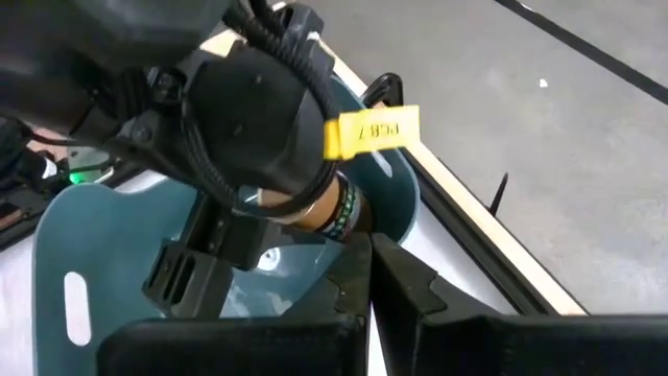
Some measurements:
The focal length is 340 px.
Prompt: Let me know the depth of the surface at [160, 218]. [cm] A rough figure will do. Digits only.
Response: 33

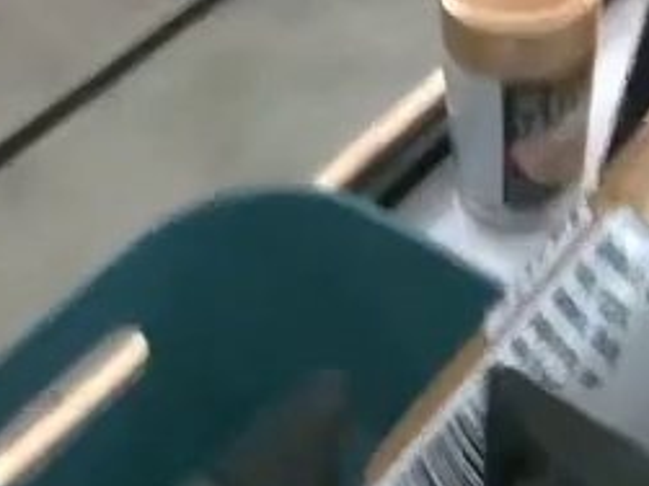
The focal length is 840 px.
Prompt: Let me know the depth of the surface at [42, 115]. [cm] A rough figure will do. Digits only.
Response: 184

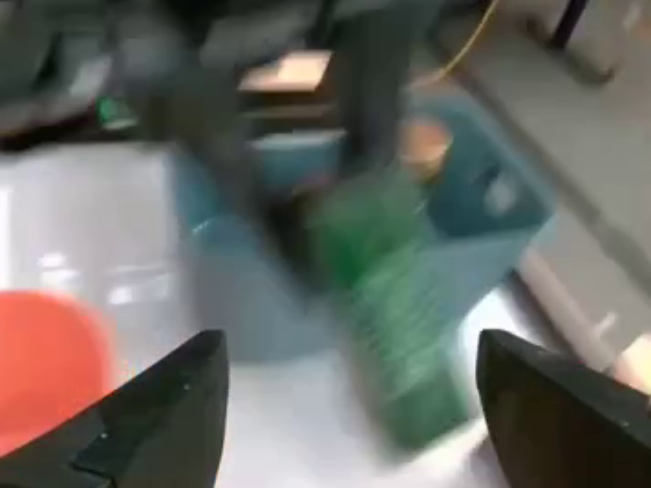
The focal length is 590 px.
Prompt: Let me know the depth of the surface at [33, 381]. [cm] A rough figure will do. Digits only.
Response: 33

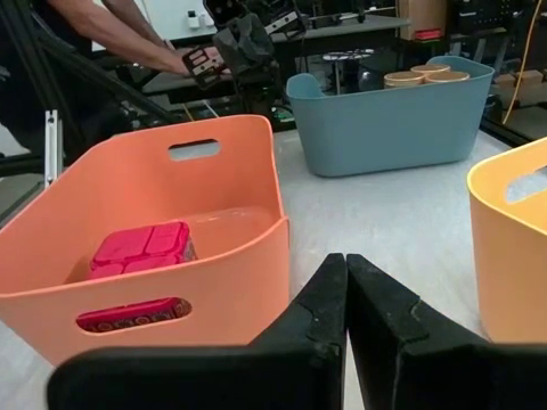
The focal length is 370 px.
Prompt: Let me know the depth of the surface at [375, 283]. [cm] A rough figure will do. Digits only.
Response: 8

